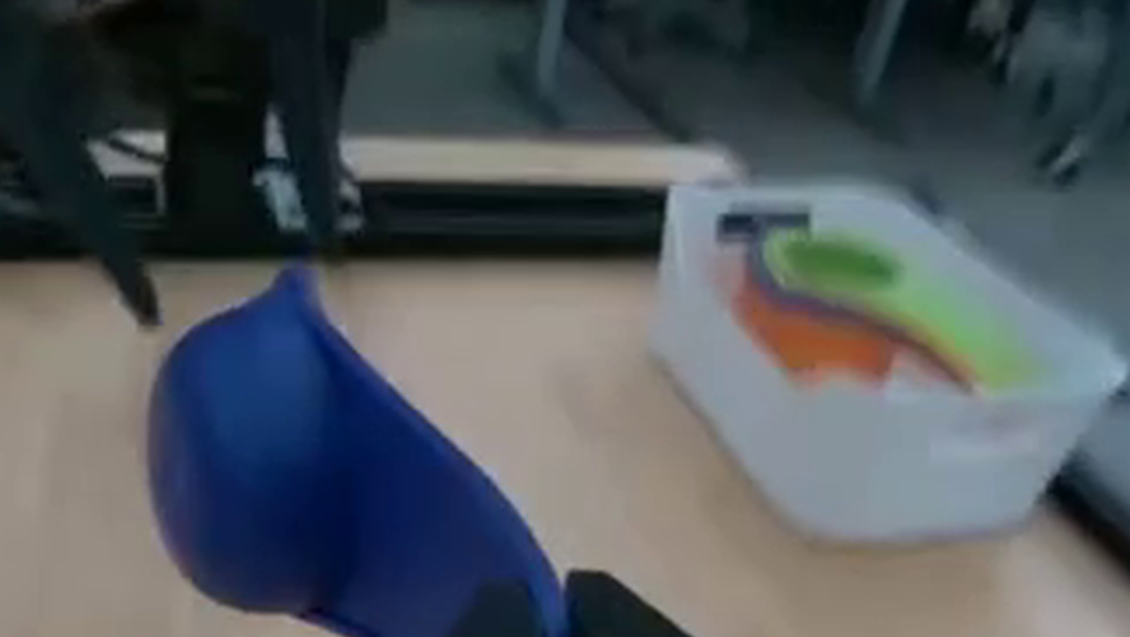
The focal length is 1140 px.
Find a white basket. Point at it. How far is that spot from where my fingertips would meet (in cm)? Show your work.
Where the fingertips would meet: pixel (531, 623), depth ~ 10.9 cm
White basket: pixel (886, 460), depth ~ 44.1 cm
Forward = object depth - fingertip depth = 44.1 - 10.9 = 33.2 cm
Right of the fingertips ~ 17.1 cm
Down from the fingertips ~ -0.7 cm
Distance = sqrt(forward**2 + right**2 + down**2) = sqrt(33.2**2 + 17.1**2 + (-0.7)**2) = 37.4 cm
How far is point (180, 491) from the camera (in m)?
0.164
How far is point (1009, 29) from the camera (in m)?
3.741
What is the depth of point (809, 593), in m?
0.440
